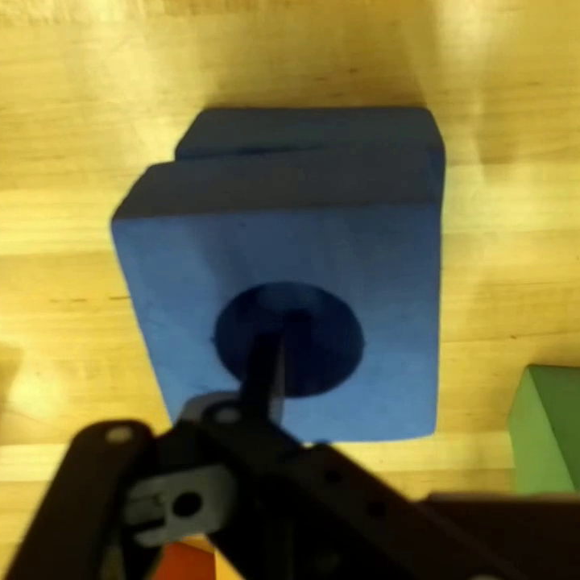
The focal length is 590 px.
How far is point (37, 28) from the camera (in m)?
0.176
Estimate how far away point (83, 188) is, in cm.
20.4
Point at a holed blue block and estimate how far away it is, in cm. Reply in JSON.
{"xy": [281, 228], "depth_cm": 12.8}
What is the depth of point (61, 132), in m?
0.193
